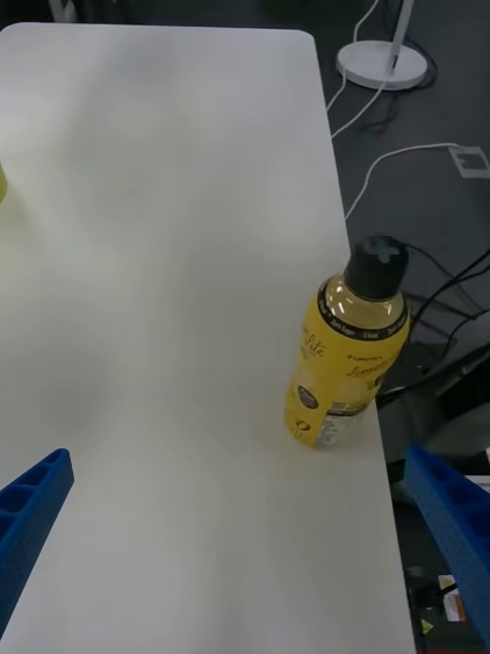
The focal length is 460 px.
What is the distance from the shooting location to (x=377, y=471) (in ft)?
1.255

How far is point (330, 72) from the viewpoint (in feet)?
7.791

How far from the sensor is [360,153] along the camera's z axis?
1.934 meters

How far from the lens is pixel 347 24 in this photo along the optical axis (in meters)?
2.726

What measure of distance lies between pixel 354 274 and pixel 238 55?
74.6 centimetres

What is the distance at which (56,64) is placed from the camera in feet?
2.611

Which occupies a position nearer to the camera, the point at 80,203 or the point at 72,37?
the point at 80,203

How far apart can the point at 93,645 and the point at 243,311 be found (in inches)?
12.19

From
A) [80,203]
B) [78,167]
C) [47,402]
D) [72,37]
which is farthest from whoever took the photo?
[72,37]

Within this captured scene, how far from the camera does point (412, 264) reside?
155.6cm

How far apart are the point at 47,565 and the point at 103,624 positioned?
6.1 centimetres

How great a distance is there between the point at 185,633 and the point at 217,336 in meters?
0.254

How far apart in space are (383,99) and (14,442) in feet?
7.655

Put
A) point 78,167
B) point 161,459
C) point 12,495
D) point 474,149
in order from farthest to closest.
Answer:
1. point 474,149
2. point 78,167
3. point 161,459
4. point 12,495

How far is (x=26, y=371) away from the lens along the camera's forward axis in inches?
17.04

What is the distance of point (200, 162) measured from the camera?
2.090 ft

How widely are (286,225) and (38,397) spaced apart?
1.114ft

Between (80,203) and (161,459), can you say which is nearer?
(161,459)

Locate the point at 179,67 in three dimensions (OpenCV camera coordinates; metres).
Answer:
(-0.115, -0.454, 0.796)

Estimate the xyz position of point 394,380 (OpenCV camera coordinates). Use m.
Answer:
(0.338, 0.121, 1.032)

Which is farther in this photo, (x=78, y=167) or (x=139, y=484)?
(x=78, y=167)

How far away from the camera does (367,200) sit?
5.753 feet

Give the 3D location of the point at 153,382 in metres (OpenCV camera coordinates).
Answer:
(-0.086, 0.053, 0.429)
